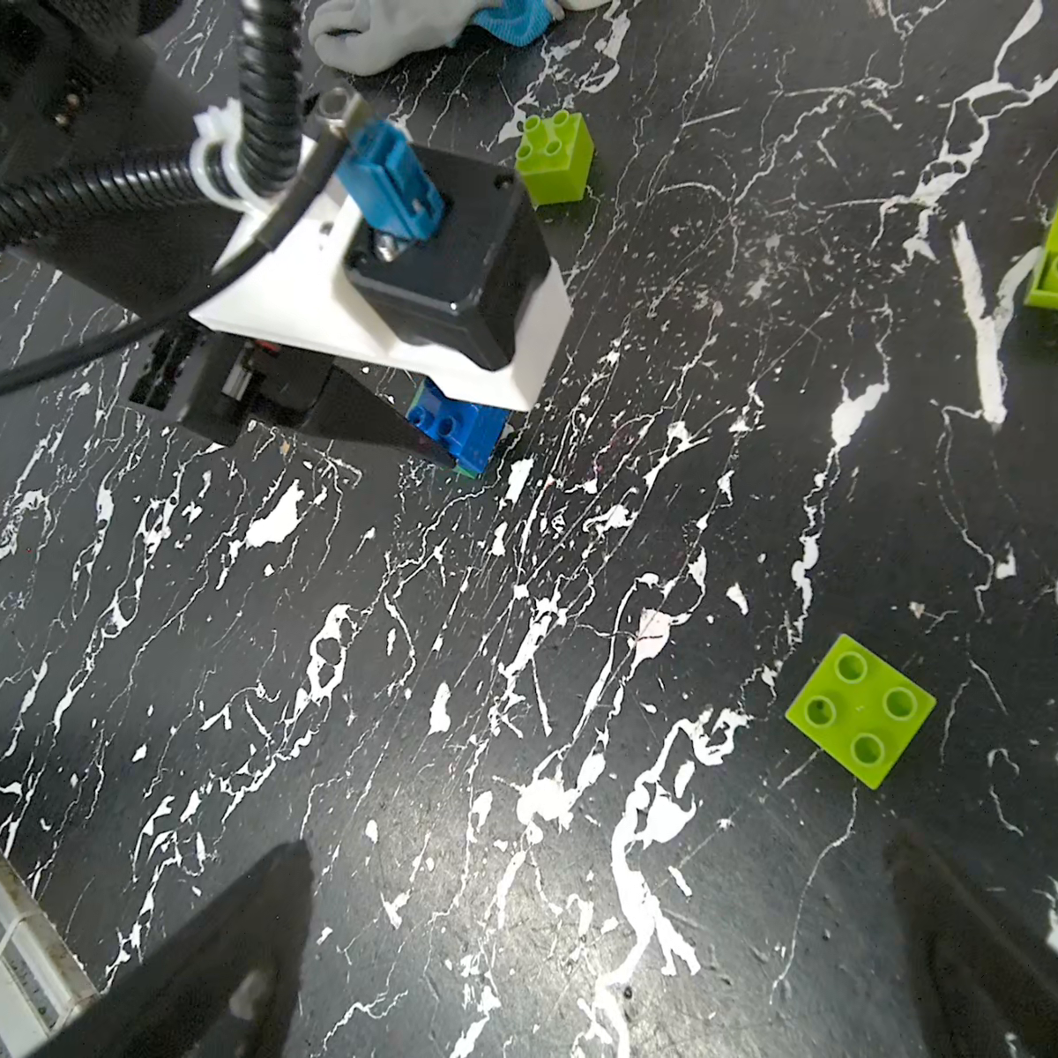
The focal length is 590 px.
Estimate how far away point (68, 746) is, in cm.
33.3
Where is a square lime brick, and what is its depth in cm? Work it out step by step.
Location: (860, 711)
Edges: (829, 753), (891, 666)
Apparent span = sqrt((891 - 829)**2 + (753 - 666)**2) = 107 px
Actual span ~ 3.1 cm
Distance = focal length * actual span / apparent span = 590 * 3.1 / 107 = 17.1 cm
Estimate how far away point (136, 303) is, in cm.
15.4
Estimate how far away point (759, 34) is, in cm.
29.3
